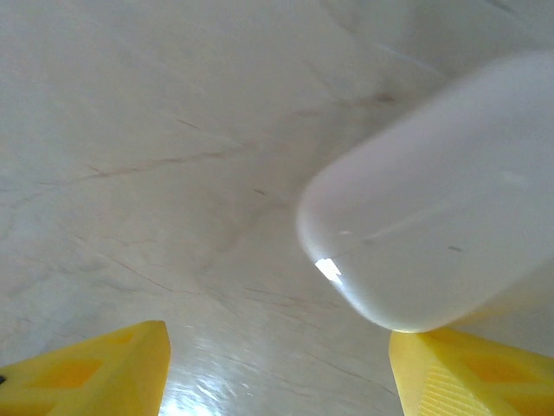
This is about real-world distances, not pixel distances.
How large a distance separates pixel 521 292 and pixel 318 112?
65 mm

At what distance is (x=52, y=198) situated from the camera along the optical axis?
0.136m

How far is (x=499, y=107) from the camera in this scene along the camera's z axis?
0.215 ft

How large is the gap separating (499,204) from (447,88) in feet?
0.090

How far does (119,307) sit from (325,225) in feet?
0.373

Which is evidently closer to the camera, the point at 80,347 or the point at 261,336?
the point at 80,347

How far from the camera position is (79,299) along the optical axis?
0.549 ft

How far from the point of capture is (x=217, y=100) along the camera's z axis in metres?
0.088

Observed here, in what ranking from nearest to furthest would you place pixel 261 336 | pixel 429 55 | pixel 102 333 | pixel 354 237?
pixel 429 55, pixel 354 237, pixel 261 336, pixel 102 333

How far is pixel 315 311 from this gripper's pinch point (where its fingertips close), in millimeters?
21

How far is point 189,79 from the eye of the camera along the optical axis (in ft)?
0.290

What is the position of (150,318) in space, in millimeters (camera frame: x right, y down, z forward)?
(-54, 48, 150)

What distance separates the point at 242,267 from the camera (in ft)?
0.370

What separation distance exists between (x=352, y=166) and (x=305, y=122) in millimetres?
16

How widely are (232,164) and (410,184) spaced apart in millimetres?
47

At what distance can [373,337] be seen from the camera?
0.105m

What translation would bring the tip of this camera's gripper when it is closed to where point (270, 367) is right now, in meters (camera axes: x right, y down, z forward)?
(-0.002, 0.027, 0.040)

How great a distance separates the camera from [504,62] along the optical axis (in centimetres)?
6.2

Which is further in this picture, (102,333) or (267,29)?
(102,333)

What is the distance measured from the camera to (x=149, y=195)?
114 mm

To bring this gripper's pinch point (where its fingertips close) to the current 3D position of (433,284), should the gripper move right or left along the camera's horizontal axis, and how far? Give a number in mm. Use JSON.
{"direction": "right", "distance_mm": 39}

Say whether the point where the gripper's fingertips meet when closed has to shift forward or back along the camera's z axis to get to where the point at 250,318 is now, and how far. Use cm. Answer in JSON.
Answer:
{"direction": "forward", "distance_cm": 3.1}

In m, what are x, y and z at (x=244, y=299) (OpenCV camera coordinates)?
(-0.010, 0.032, 0.120)

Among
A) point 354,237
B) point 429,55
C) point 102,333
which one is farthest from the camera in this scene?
point 102,333

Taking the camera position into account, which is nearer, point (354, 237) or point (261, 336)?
point (354, 237)

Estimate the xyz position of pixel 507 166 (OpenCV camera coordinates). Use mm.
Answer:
(48, -9, 70)

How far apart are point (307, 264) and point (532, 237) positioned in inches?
2.18
